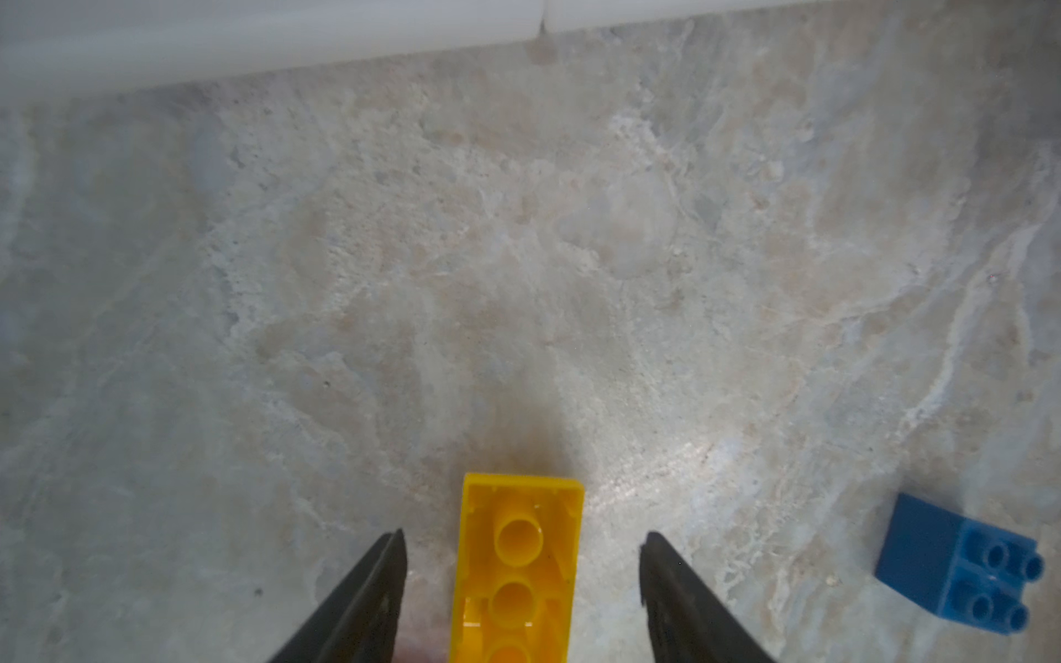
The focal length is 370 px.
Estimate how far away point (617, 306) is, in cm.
12.2
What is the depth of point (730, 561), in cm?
13.2
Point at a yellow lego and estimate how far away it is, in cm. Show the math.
Location: (521, 514)
Endpoints: (457, 566), (575, 576)
Apparent size = √((575 − 457)² + (576 − 566)²) = 118 px
Real size ≈ 3.2 cm
Depth = focal length × real size / apparent size = 370 × 3.2 / 118 = 10.0 cm
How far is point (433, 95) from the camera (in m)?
0.111
